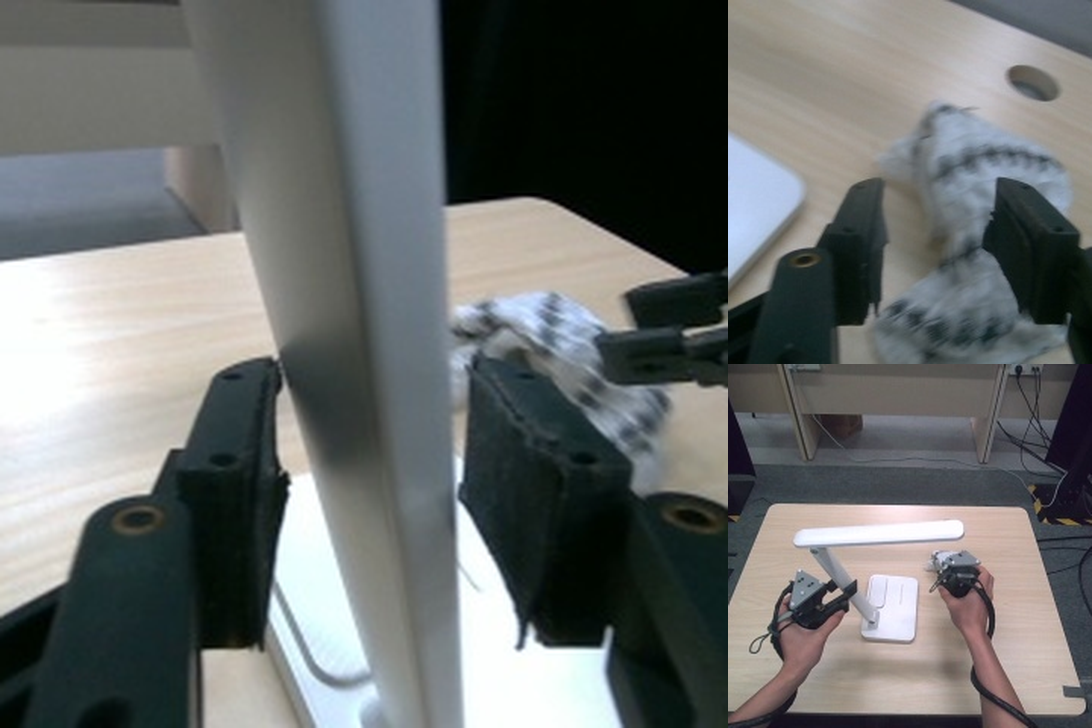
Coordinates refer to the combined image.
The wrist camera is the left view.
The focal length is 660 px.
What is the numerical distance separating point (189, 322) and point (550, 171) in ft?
4.028

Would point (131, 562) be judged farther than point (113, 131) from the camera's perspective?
No

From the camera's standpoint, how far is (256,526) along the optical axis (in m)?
0.075

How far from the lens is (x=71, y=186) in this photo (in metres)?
2.154

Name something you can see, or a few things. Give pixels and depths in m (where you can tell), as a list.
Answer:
- cloth (554, 331): 0.349 m
- stem (347, 229)

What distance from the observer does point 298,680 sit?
219 mm

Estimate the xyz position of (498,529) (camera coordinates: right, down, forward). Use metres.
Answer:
(0.018, 0.022, 0.091)

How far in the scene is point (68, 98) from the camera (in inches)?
56.49

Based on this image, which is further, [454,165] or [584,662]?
[454,165]

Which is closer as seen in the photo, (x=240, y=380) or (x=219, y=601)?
(x=219, y=601)

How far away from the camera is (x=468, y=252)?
55.6 centimetres

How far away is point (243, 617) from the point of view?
0.076 m

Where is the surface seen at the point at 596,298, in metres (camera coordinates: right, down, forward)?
(0.178, -0.050, 0.520)

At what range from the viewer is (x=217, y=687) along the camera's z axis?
8.99 inches

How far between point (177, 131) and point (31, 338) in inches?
54.85

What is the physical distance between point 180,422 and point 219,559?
274 millimetres

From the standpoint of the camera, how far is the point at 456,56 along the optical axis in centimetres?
147.5

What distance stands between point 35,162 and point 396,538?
2595mm
